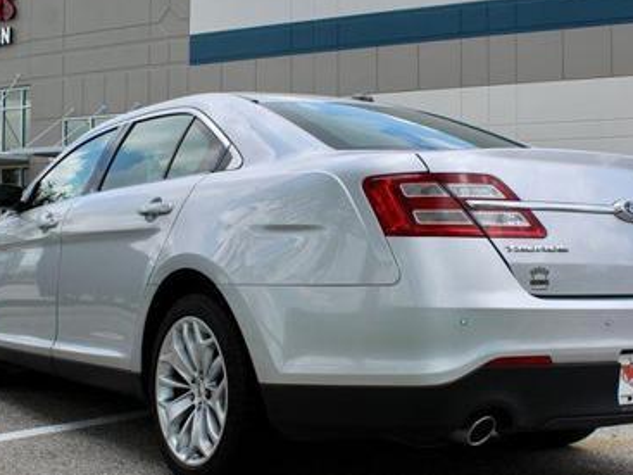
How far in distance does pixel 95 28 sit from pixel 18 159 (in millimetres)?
5803

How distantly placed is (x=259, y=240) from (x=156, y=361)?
2.93 feet

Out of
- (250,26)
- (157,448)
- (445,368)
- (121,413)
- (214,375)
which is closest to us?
(445,368)

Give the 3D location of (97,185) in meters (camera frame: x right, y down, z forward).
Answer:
(-1.18, -0.28, 5.16)

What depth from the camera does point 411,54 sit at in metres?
30.7

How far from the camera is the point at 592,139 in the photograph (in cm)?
2836

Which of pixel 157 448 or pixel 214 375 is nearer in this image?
pixel 214 375

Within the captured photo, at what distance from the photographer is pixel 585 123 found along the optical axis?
2844 cm

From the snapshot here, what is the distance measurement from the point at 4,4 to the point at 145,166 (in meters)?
36.0

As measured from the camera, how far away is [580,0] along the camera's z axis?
93.7 feet

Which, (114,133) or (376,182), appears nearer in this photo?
(376,182)

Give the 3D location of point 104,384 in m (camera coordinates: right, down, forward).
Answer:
(-1.04, 0.72, 4.72)

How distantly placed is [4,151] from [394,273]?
36.3m

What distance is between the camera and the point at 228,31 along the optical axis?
109ft

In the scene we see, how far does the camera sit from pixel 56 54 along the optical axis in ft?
119

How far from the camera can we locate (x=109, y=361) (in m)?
4.62

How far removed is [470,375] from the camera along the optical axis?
3.23 m

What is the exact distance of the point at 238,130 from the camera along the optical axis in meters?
4.25

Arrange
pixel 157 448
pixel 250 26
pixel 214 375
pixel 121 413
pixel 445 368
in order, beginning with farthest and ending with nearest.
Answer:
pixel 250 26 > pixel 121 413 > pixel 157 448 > pixel 214 375 > pixel 445 368

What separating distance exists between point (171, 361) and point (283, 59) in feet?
95.6

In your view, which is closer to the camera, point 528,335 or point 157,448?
point 528,335

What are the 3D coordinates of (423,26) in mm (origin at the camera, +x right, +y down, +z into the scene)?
(3336, -6587, 30384)

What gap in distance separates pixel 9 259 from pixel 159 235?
73.6 inches
